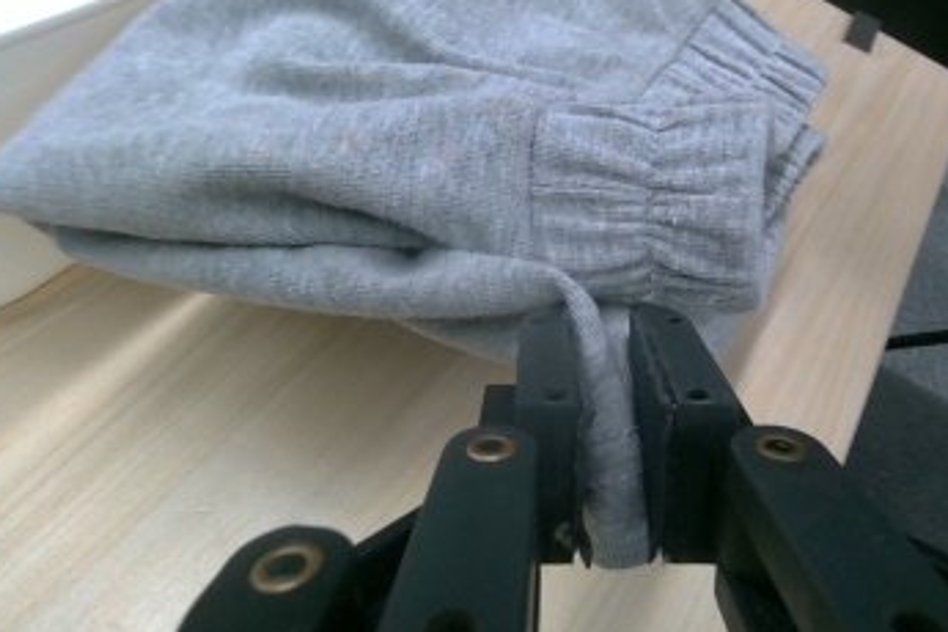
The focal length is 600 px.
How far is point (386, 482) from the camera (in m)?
0.201
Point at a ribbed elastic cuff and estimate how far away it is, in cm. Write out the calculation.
Position in the image: (647, 171)
Edge pixels: (531, 193), (761, 202)
Size in pixels = sqrt((761 - 531)^2 + (202 - 193)^2) = 230 px
Real size: about 4.7 cm
Depth = focal length * real size / size in pixels = 600 * 4.7 / 230 = 12.3 cm
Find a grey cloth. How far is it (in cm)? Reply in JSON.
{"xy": [435, 158], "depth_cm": 12.0}
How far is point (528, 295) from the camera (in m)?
0.114
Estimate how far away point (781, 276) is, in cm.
28.9
